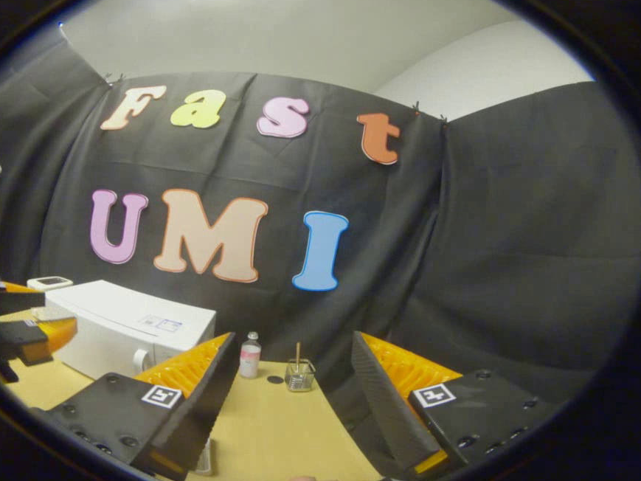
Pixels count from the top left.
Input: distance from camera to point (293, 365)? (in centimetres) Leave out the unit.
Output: 61.1
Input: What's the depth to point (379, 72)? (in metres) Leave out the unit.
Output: 1.285
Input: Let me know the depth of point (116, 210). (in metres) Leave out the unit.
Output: 0.555
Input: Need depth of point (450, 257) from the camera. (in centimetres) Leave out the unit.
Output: 68.3
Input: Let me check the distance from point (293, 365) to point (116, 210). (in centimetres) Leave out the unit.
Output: 80.5
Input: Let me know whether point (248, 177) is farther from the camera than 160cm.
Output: Nope.
